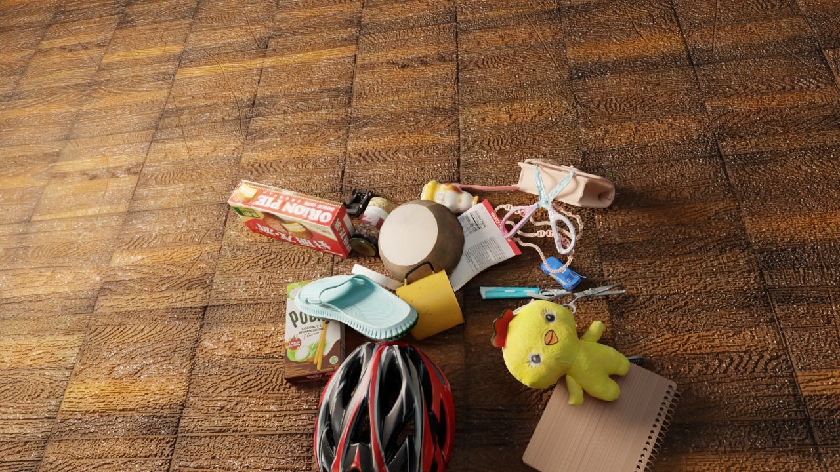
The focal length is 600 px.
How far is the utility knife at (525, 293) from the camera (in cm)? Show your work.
Opposite edges: (480, 293), (570, 293)
Physical size parallel to the image plane: about 16.0 cm
Apparent size = 570 - 480 = 90 px
Depth = focal length * physical size / apparent size = 600 * 16.0 / 90 = 106.7 cm
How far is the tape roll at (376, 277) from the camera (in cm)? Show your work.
Opposite edges: (352, 267), (399, 287)
Physical size parallel to the image plane: about 9.2 cm
Apparent size = sqrt((399 - 352)^2 + (287 - 267)^2) = 51 px
Depth = focal length * physical size / apparent size = 600 * 9.2 / 51 = 108.2 cm
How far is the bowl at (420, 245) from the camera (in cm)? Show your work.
Opposite edges: (377, 241), (464, 241)
Physical size parallel to the image plane: about 15.7 cm
Apparent size = 464 - 377 = 87 px
Depth = focal length * physical size / apparent size = 600 * 15.7 / 87 = 108.3 cm
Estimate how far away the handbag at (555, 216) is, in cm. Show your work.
Opposite edges: (611, 183), (551, 272)
Physical size parallel to the image plane: about 19.8 cm
Apparent size = sqrt((611 - 551)^2 + (272 - 183)^2) = 107 px
Depth = focal length * physical size / apparent size = 600 * 19.8 / 107 = 111.0 cm
